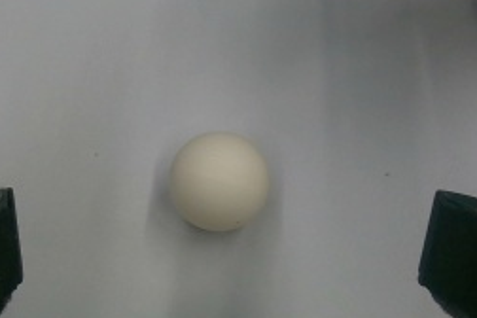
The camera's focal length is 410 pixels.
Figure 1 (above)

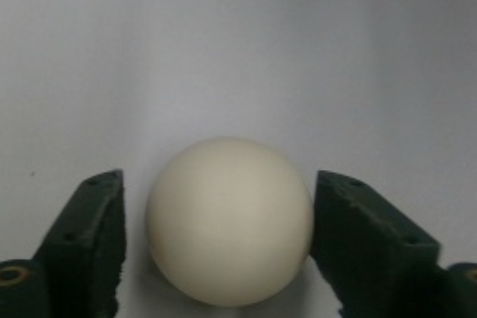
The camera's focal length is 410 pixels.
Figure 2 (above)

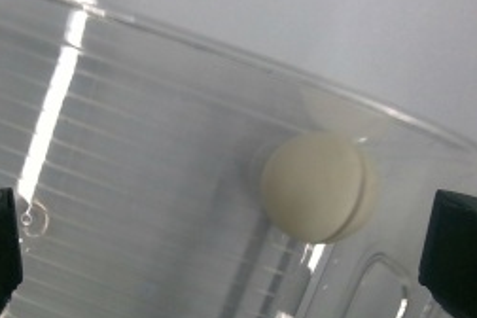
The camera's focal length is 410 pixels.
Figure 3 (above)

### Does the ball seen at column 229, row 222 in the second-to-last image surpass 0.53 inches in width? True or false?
true

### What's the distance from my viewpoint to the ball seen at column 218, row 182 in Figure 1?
Close to 6.0 inches.

